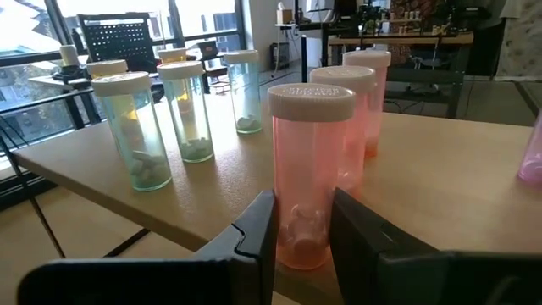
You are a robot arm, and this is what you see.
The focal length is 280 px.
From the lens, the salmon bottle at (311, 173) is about 0.3 ft away.
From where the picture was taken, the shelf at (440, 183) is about 0.5 ft away.
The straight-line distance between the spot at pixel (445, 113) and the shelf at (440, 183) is 10.6 ft.
